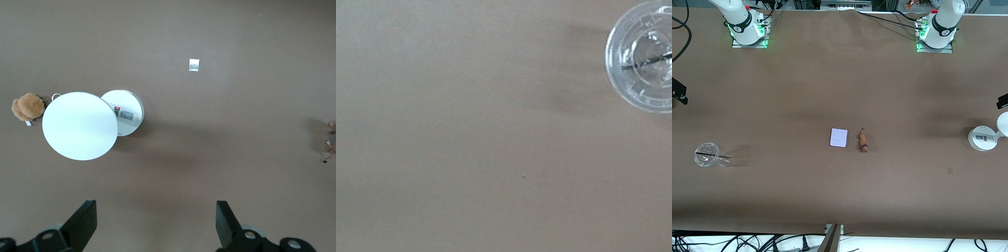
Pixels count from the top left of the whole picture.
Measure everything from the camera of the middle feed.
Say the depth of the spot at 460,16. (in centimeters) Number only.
58.8

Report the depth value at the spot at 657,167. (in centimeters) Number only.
56.0

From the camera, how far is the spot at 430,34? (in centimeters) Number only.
59.7

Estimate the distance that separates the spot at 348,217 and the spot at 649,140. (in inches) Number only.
14.3

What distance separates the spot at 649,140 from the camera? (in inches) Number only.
22.0

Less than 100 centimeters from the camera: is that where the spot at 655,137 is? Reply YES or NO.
YES

